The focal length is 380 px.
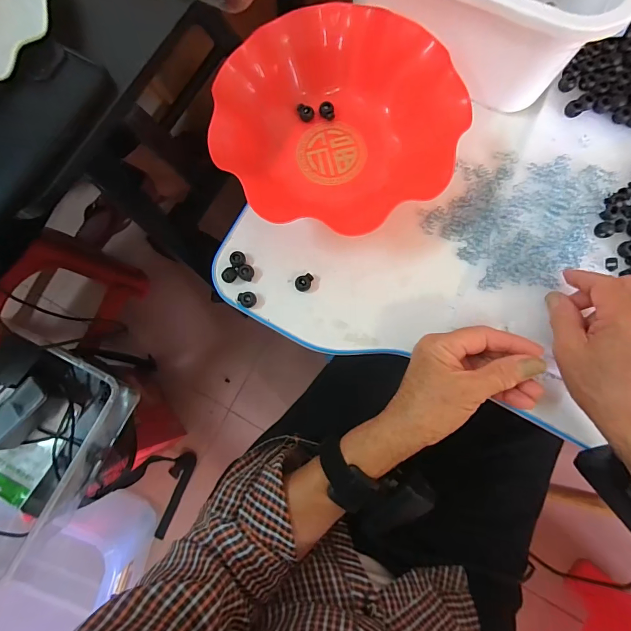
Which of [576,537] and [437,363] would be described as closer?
[437,363]

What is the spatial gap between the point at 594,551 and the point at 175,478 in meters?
0.985

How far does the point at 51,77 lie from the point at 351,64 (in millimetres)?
270

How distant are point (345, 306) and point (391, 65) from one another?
0.241 meters

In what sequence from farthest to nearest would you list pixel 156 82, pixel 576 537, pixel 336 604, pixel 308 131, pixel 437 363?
pixel 576 537
pixel 156 82
pixel 308 131
pixel 336 604
pixel 437 363

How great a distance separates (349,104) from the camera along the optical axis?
395 millimetres

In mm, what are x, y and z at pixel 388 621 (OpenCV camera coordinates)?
(63, 267, 336)

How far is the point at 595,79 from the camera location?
387 mm

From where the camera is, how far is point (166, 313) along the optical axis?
101.7 centimetres

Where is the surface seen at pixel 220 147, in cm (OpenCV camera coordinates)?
(-8.9, -15.6, 34.5)

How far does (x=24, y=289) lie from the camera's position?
992 millimetres

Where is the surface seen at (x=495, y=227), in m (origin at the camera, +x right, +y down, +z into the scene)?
(0.173, -0.086, 0.371)

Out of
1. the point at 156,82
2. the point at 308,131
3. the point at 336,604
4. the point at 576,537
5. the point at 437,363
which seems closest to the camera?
the point at 437,363

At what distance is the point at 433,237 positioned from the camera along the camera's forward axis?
381 millimetres

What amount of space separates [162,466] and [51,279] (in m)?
0.652

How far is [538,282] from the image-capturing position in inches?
14.10

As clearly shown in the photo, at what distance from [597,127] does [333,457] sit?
0.413 meters

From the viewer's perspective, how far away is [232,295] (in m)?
0.373

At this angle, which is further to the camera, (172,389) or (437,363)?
(172,389)

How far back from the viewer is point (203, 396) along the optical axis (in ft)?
3.266

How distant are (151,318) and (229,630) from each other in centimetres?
84.9

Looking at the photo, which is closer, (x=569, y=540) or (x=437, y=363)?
(x=437, y=363)

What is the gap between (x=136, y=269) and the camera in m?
1.018
